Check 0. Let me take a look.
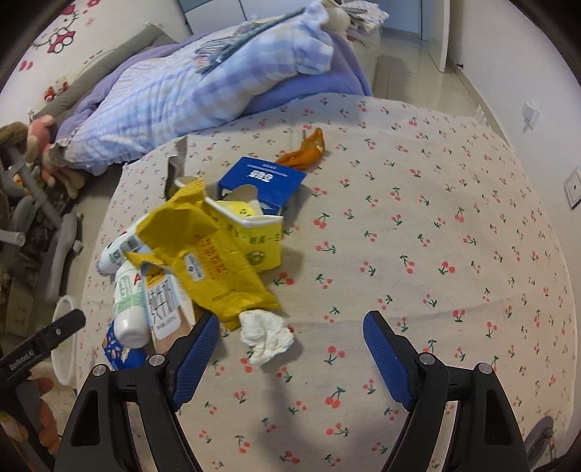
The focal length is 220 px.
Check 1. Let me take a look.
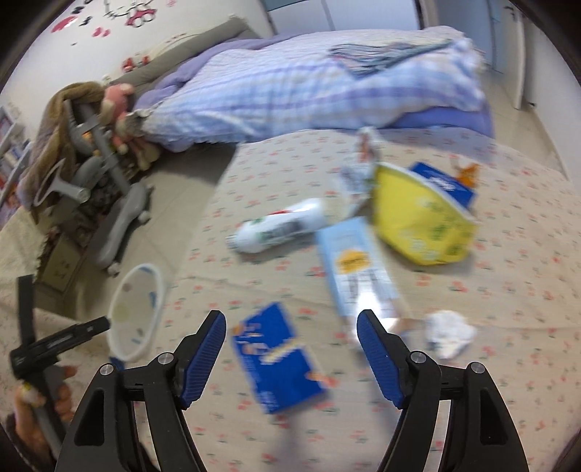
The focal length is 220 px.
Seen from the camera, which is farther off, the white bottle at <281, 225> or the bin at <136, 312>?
bin
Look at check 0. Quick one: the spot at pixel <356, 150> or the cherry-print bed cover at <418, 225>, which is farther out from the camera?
spot at pixel <356, 150>
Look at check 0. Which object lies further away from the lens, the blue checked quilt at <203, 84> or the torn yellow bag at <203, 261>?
blue checked quilt
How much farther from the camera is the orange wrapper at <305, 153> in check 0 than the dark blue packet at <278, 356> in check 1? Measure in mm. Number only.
57
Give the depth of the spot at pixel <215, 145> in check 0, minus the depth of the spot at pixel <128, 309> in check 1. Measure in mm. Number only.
-74
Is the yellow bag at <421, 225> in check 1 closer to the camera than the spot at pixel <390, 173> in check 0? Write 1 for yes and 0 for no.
1
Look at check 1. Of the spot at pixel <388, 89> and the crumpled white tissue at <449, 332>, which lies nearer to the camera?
crumpled white tissue at <449, 332>
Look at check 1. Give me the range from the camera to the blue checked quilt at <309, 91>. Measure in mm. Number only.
352
